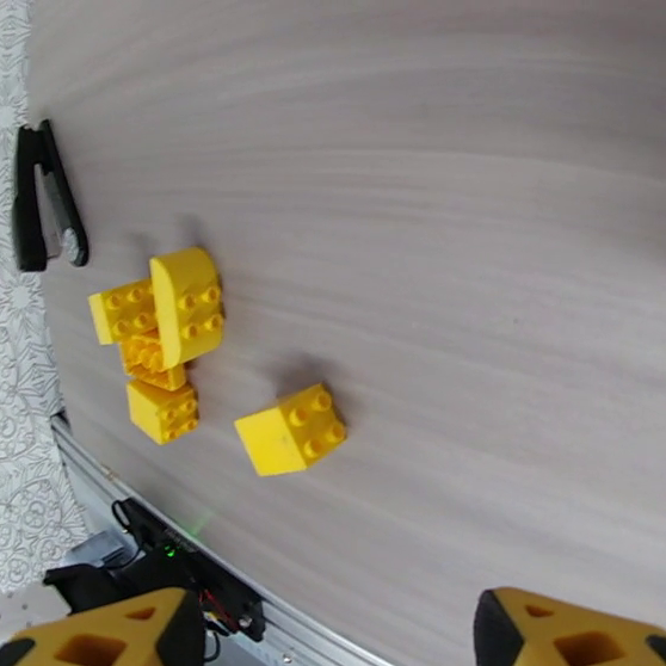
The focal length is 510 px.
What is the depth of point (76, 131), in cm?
32.6
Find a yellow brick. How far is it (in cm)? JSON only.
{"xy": [289, 437], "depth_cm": 22.7}
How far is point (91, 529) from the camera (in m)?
0.644
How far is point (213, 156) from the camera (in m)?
0.241
